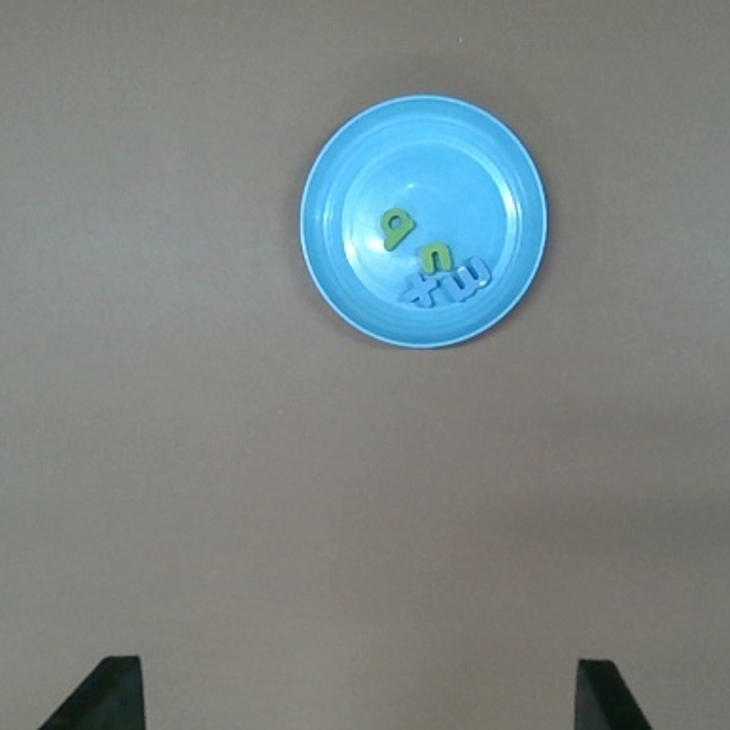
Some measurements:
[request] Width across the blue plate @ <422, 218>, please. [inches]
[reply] approximately 7.8 in
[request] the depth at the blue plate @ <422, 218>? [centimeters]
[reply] approximately 60.8 cm
